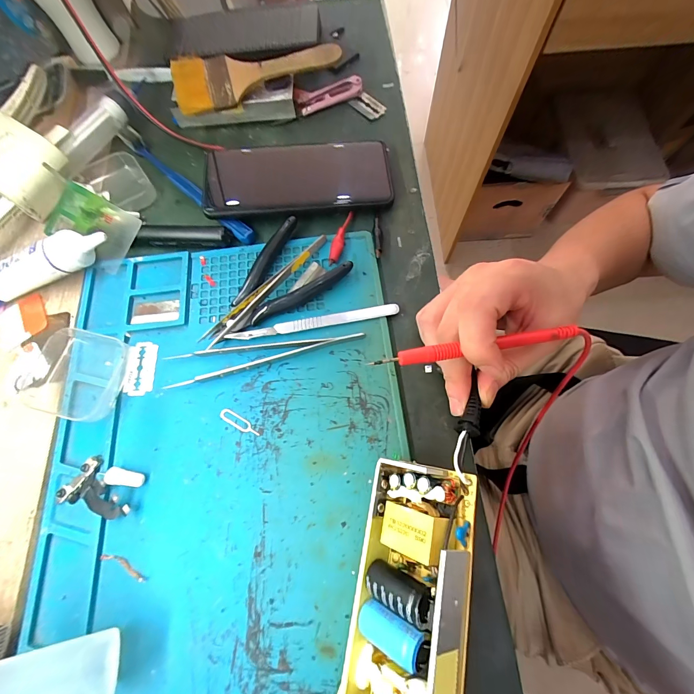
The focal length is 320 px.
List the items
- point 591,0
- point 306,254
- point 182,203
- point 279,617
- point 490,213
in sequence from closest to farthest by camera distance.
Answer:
1. point 279,617
2. point 306,254
3. point 182,203
4. point 591,0
5. point 490,213

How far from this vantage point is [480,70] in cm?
73.9

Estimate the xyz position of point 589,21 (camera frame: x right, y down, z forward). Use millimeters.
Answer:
(375, -503, 497)

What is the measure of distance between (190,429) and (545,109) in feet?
4.84

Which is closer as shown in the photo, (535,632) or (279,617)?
(279,617)

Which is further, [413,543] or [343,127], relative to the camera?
[343,127]

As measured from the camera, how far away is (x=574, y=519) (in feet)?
0.98

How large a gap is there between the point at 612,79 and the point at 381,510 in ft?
5.24

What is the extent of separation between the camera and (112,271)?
0.909 feet

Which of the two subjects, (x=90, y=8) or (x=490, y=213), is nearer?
(x=90, y=8)

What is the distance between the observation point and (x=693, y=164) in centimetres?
117.5

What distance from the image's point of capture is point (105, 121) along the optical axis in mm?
316

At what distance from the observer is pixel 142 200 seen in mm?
300

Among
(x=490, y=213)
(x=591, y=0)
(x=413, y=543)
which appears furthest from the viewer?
(x=490, y=213)

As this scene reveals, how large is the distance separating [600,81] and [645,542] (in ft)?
4.83

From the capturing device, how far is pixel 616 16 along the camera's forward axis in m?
0.50

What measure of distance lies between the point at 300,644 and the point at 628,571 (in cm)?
25.7

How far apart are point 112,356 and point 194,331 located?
6.5 centimetres

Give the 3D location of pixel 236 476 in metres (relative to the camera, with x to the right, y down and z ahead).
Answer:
(-0.076, 0.090, 0.223)

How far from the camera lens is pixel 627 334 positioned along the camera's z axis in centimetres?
58.7

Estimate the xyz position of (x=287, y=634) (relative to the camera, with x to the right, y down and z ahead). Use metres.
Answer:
(-0.036, 0.172, 0.192)

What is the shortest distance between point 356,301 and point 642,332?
0.61 m

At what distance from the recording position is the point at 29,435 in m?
0.25
